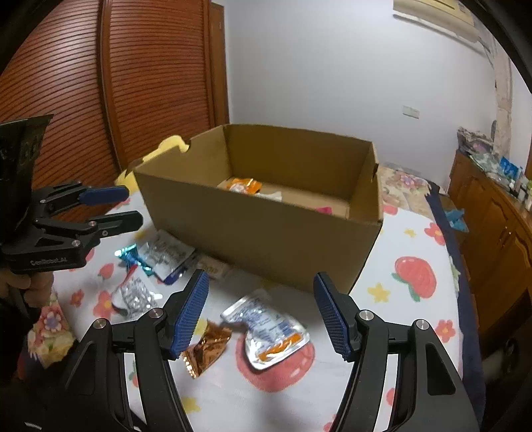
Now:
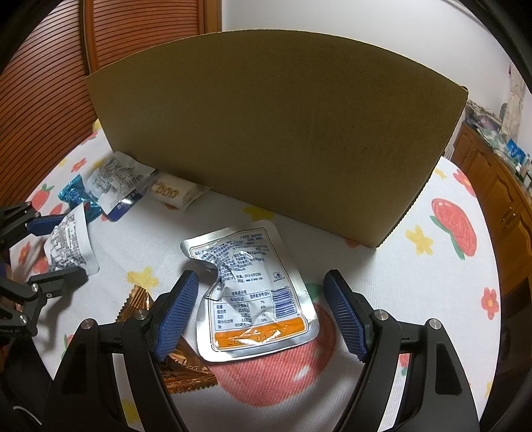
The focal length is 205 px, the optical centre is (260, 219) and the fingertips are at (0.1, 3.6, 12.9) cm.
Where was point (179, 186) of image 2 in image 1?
[217, 266]
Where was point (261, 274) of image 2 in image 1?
[269, 318]
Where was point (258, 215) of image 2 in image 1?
[268, 284]
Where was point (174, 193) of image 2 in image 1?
[214, 270]
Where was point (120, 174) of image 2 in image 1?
[169, 251]
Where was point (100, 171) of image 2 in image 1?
[150, 245]
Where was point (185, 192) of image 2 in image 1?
[222, 270]
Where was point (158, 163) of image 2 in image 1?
[195, 244]
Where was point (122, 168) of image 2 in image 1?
[169, 245]
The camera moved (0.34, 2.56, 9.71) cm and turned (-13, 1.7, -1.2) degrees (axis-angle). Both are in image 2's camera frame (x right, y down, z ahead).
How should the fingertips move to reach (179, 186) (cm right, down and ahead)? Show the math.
Same point in image 1: (217, 266)
Lens distortion: too large to triangulate
Depth by eye ≈ 15.1 cm
Right of the camera ≈ -6.4 cm
Down from the camera ≈ -2.6 cm
From the fingertips = (right, down, depth) − fingertips = (-6.4, -2.6, 15.1) − (0.1, 3.6, 12.9) = (-6.5, -6.2, 2.2) cm
Is that point where the fingertips would close? no
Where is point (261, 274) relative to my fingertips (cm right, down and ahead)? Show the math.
Same point in image 1: (269, 318)
Lens distortion: small
Without the rotation = (269, 318) rotated by (13, -1.7, 1.2) degrees = (261, 266)
Shift in y = 266 − 274 = -8 px, too small to triangulate
Depth by eye ≈ 11.0 cm
Right of the camera = (x − centre x) × depth ÷ focal length = (261 − 260) × 11.0 ÷ 205 = 0.1 cm
Down from the camera = (y − centre y) × depth ÷ focal length = (274 − 219) × 11.0 ÷ 205 = 3.0 cm
From the fingertips = (right, down, depth) − fingertips = (0.1, 3.0, 11.0) − (0.1, 3.6, 12.9) = (0.0, -0.6, -1.9) cm
Is that point where the fingertips would close? maybe
